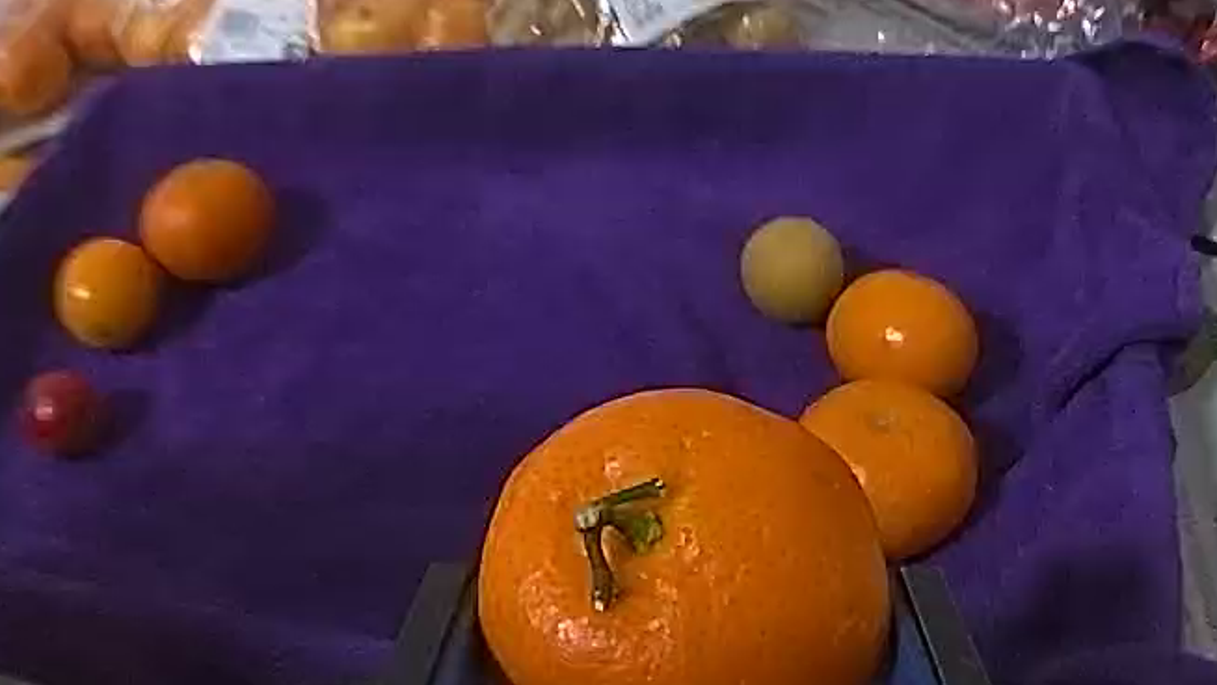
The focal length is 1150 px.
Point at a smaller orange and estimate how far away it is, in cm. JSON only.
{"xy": [896, 326], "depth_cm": 25.9}
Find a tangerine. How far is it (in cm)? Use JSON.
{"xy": [678, 579], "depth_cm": 9.8}
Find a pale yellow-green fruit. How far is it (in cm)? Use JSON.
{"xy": [791, 259], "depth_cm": 28.5}
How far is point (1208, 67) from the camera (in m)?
0.332
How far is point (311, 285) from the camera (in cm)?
32.7
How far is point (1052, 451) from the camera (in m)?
0.241
